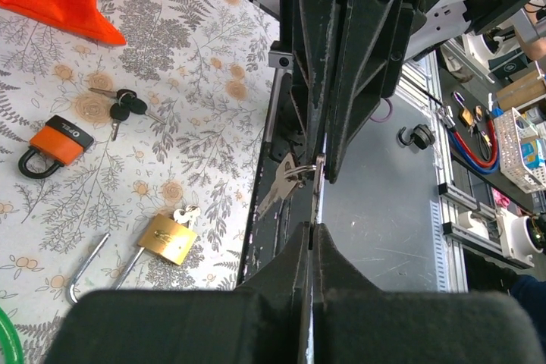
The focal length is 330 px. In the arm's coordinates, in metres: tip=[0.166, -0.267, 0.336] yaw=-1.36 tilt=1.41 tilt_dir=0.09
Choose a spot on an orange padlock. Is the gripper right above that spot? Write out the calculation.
Orange padlock: at (60, 141)
Spot straight below the gripper: (152, 306)
Offset right in the picture ≈ -0.139 m
Offset up in the picture ≈ 0.160 m
Picture right, in the arm's axes = (cos(yaw), sin(yaw)) = (cos(-1.36), sin(-1.36)) = (0.209, -0.978)
Picture up, in the arm's axes = (-sin(yaw), cos(yaw)) = (0.978, 0.209)
Move = offset right × picture right + offset up × picture up = -0.139 × (0.209, -0.978) + 0.160 × (0.978, 0.209) = (0.127, 0.169) m
New position = tip + move = (0.166, -0.267) + (0.127, 0.169) = (0.293, -0.098) m
Length of the move = √(0.127² + 0.169²) = 0.211 m
Lined up (within 0.02 m)? 0.211 ≥ 0.02, so no
